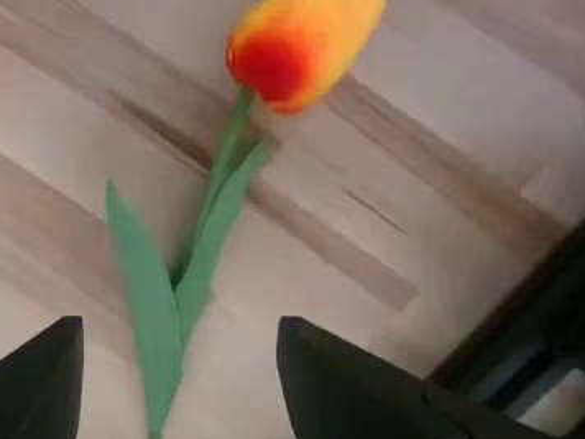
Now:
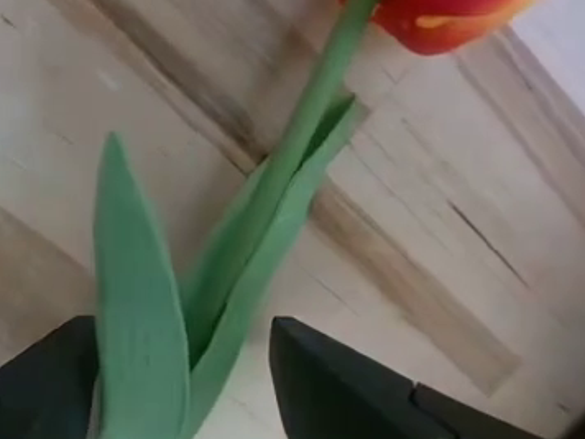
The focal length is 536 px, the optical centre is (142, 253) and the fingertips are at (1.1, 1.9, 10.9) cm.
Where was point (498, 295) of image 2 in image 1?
[392, 245]
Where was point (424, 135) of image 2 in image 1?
[319, 151]
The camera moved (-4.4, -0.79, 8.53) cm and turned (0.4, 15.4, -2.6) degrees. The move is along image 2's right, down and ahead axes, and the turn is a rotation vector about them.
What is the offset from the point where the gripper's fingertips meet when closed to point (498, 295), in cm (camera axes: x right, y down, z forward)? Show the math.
Same point in image 1: (392, 245)
Lens distortion: small
With the camera's turn undone = (392, 245) rotated by (-0.4, -15.4, 2.6) degrees = (233, 257)
Parallax in x = 233 - 498 = -265 px
Pixels from centre = 233 - 142 = 91 px
Depth = (focal length * move right - pixels from centre * move ahead) / parallax = (536 * (-4.4) - 91 * 8.53) / (-265) = (-2358.4 - 776.23) / (-265) = -3134.63 / (-265) = 11.8 cm
Right of the camera: about 8.0 cm
Down from the camera: about 0.9 cm
Offset = (right, down, depth) - fingertips = (8.0, 0.9, 11.8) - (1.1, 1.9, 10.9) = (6.9, -1.0, 0.9) cm
Between the fingers? no
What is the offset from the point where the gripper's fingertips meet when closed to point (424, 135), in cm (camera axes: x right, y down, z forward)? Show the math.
Same point in image 1: (319, 151)
Lens distortion: small
With the camera's turn undone = (319, 151) rotated by (-0.4, -15.4, 2.6) degrees = (173, 164)
Parallax in x = 173 - 424 = -251 px
Pixels from centre = 173 - 142 = 31 px
Depth = (focal length * move right - pixels from centre * move ahead) / parallax = (536 * (-4.4) - 31 * 8.53) / (-251) = (-2358.4 - 264.43) / (-251) = -2622.83 / (-251) = 10.4 cm
Right of the camera = (x - centre x) * depth / focal length = (424 - 142) * 10.4 / 536 = 5.5 cm
Down from the camera = (y - centre y) * depth / focal length = (135 - 253) * 10.4 / 536 = -2.3 cm
Offset = (right, down, depth) - fingertips = (5.5, -2.3, 10.4) - (1.1, 1.9, 10.9) = (4.4, -4.2, -0.5) cm
Between the fingers? no
